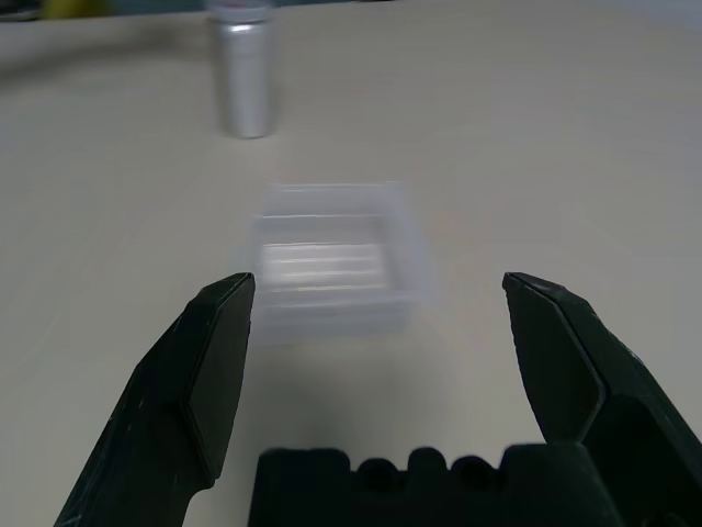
**Question:** Compared with the spot at pixel (569,116), is the spot at pixel (262,121) farther from the camera? (yes/no)
**Answer:** no

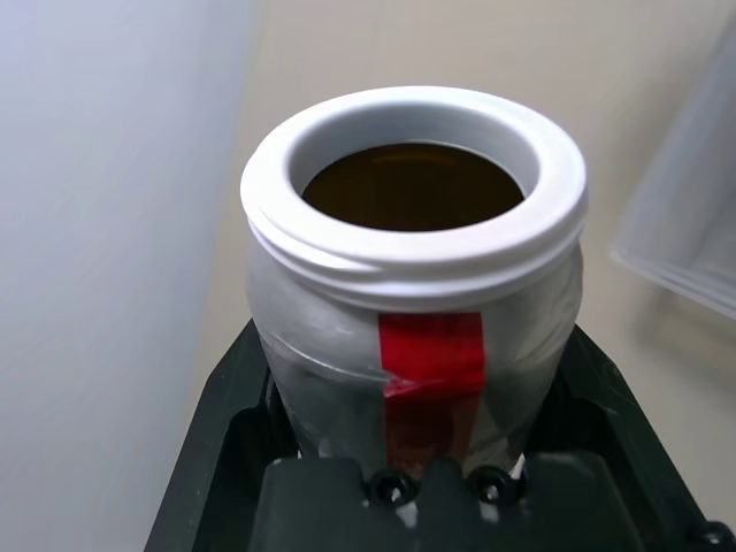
**Question:** Compared with the spot at pixel (370,198), is the spot at pixel (430,372) farther from the camera? (yes/no)
**Answer:** no

